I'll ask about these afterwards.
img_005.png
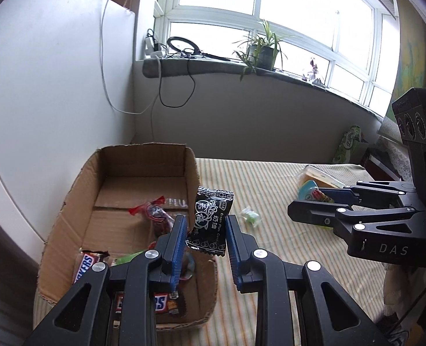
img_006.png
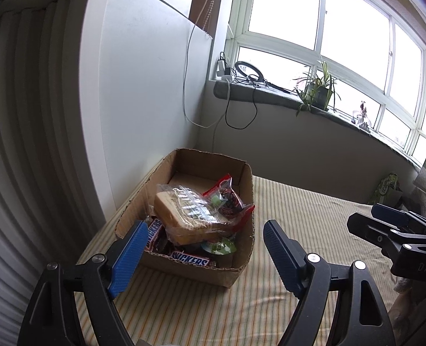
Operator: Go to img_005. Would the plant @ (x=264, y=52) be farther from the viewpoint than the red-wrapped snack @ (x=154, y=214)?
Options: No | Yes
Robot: Yes
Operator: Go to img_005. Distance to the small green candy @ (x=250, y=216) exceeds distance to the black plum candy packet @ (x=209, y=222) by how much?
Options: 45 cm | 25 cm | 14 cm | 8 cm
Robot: 14 cm
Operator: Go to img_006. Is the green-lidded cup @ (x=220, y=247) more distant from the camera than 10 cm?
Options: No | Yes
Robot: Yes
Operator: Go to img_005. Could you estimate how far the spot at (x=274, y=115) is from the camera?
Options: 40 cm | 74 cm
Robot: 74 cm
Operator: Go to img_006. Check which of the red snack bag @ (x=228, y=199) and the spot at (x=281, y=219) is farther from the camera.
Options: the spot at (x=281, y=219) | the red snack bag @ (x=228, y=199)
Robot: the spot at (x=281, y=219)
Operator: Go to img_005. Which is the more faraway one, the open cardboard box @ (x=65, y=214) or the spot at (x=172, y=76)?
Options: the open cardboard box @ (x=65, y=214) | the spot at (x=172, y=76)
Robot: the spot at (x=172, y=76)
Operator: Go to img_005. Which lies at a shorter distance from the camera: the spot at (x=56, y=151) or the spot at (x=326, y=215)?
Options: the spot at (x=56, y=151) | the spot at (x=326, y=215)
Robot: the spot at (x=326, y=215)
